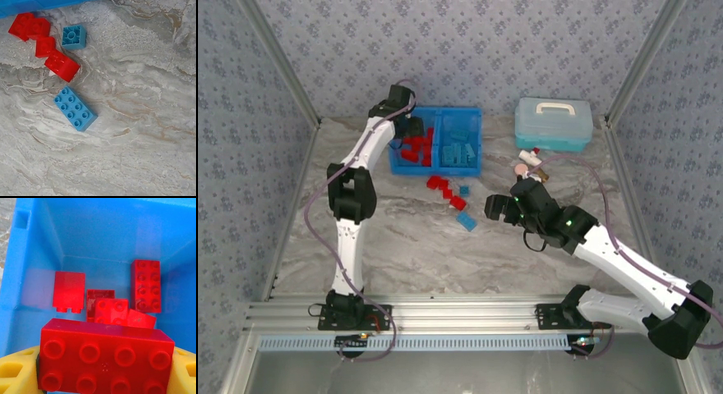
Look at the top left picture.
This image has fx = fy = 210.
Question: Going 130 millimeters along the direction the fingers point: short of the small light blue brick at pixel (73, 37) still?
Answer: Yes

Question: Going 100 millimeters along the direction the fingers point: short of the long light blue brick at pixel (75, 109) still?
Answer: Yes

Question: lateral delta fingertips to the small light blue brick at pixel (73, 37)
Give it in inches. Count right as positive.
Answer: -1.0

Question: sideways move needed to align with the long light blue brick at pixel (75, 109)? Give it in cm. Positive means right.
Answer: -2.3

